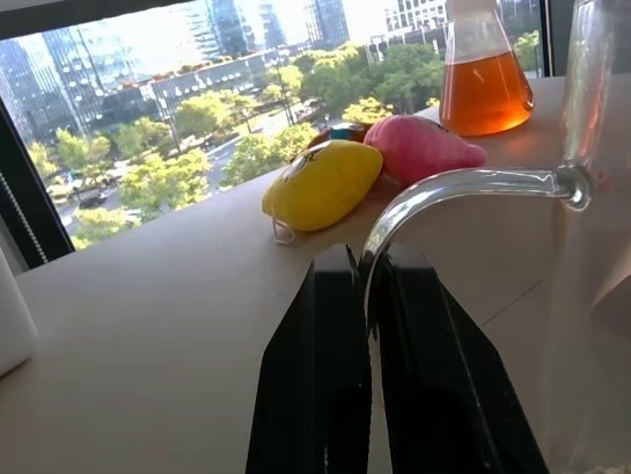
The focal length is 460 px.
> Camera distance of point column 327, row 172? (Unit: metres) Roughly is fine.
Approx. 0.38 m.
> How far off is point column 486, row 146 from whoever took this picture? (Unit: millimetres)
Approx. 485 mm.
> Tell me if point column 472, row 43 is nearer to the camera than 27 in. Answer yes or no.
Yes.
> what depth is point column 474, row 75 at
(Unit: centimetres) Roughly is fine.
Approx. 49 cm.
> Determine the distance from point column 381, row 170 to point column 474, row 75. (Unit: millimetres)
Approx. 171 mm.
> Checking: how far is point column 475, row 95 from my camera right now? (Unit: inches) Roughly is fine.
Approx. 19 in.
